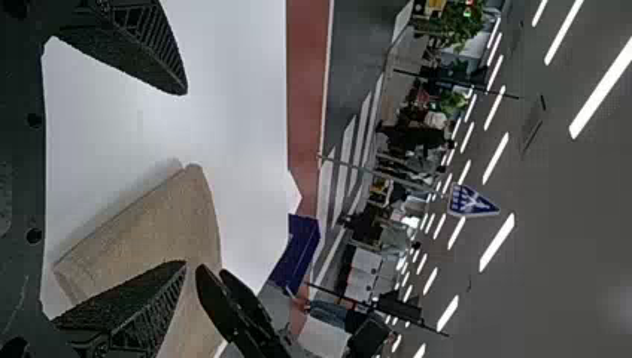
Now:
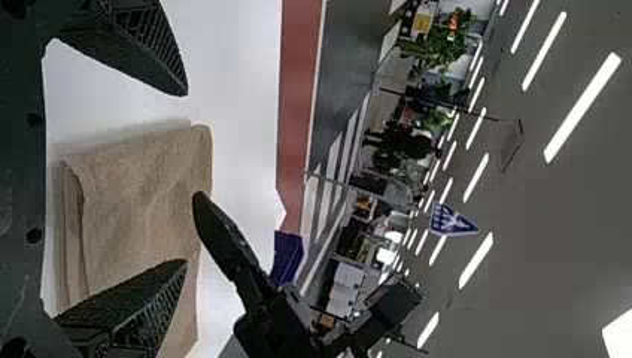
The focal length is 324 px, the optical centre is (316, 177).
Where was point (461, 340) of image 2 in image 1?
[482, 323]
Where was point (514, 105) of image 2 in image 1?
[536, 81]
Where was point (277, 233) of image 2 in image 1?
[292, 217]
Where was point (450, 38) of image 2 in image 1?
[467, 13]
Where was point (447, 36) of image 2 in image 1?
[463, 12]
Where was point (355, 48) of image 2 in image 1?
[367, 27]
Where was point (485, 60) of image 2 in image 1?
[503, 36]
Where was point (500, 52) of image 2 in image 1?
[519, 27]
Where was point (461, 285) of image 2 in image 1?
[481, 268]
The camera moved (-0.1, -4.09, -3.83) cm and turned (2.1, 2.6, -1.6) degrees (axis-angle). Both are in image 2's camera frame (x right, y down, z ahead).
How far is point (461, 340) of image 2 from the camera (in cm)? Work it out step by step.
Match in image 1: (482, 323)
Lens distortion: small
With the camera's turn undone = (482, 323) rotated by (-2.1, -2.6, 1.6) degrees = (462, 339)
Parallax in x = 462 − 461 = 1 px, too small to triangulate
Depth by eye ≈ 470.7 cm
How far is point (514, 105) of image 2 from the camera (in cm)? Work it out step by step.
Match in image 1: (536, 81)
Lens distortion: small
With the camera's turn undone = (536, 81) rotated by (-2.1, -2.6, 1.6) degrees = (515, 102)
Parallax in y = 102 − 105 = -3 px, too small to triangulate
Depth by eye ≈ 564.9 cm
